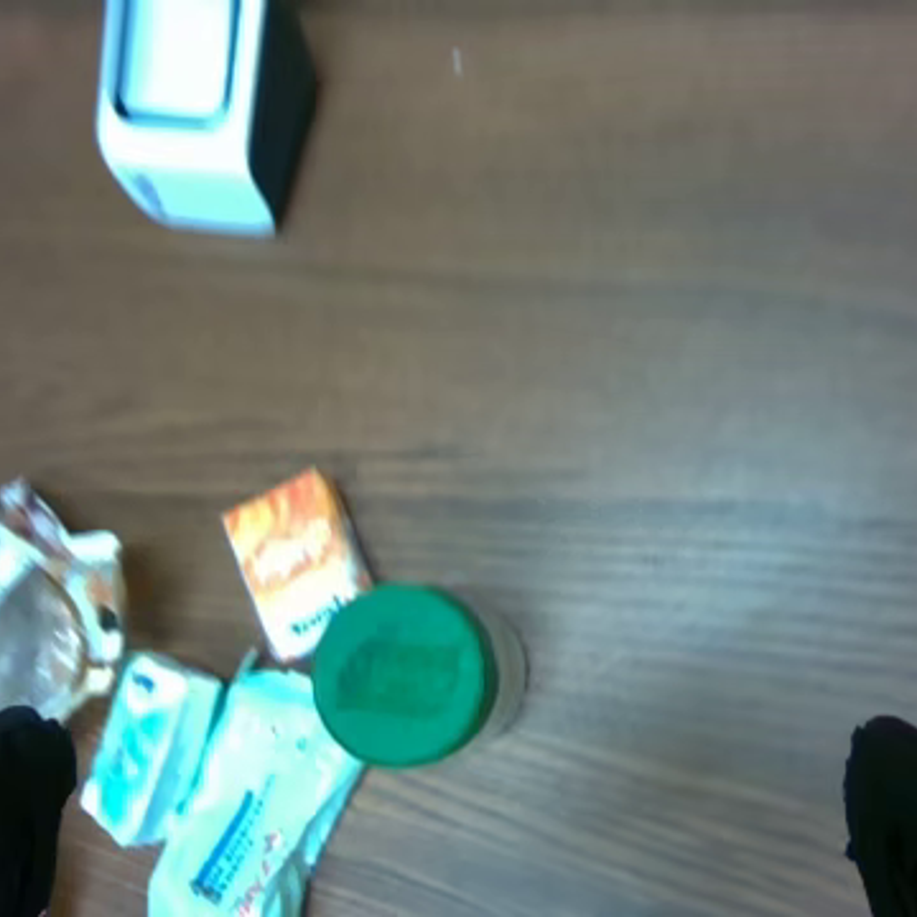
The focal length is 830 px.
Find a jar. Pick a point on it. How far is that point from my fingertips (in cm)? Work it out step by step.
Where the fingertips would meet: at (470, 758), depth ≈ 9.5 cm
Jar: at (419, 661), depth ≈ 29.6 cm
Forward = object depth - fingertip depth = 29.6 - 9.5 = 20.1 cm
Right of the fingertips ≈ -1.9 cm
Down from the fingertips ≈ 3.9 cm
Distance = √(forward² + right² + down²) = √(20.1² + (-1.9)² + 3.9²) = 20.6 cm
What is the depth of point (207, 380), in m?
0.45
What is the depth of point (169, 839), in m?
0.37
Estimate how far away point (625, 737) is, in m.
0.35
